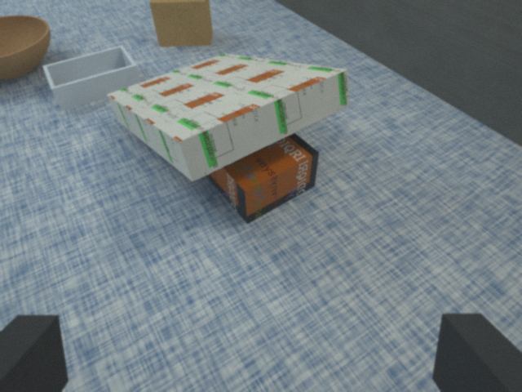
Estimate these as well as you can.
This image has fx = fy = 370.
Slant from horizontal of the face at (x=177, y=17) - 90 deg
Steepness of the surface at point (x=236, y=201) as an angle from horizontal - 90 deg
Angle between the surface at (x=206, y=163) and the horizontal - 71 deg
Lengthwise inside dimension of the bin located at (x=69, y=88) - 8.4 cm
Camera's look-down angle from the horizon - 48 deg
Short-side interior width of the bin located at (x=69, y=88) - 4.8 cm
